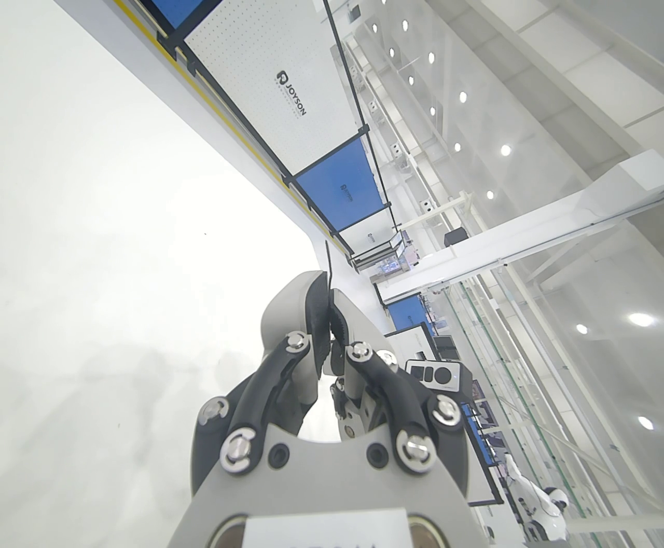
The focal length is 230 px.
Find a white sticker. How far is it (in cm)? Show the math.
Pixel: (367, 528)
Endpoints: (245, 528), (408, 528)
Size in the image = 408 − 245 = 163 px
Real size ≈ 3.4 cm
Distance from the camera = focal length × real size ÷ size in the image = 230 × 3.4 ÷ 163 = 4.8 cm
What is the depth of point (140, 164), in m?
0.27
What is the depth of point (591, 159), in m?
2.47
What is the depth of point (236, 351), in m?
0.30
